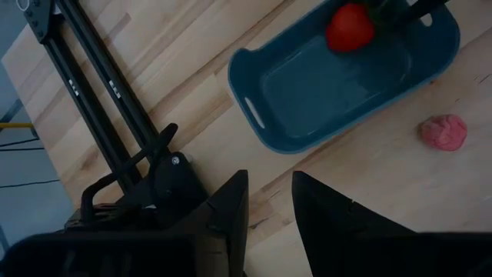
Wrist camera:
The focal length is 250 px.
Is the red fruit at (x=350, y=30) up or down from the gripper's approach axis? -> You'd move up.
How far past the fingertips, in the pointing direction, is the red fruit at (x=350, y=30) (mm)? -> Roughly 130 mm.
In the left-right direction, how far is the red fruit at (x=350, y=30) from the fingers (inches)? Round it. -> Estimate: 3 in right.
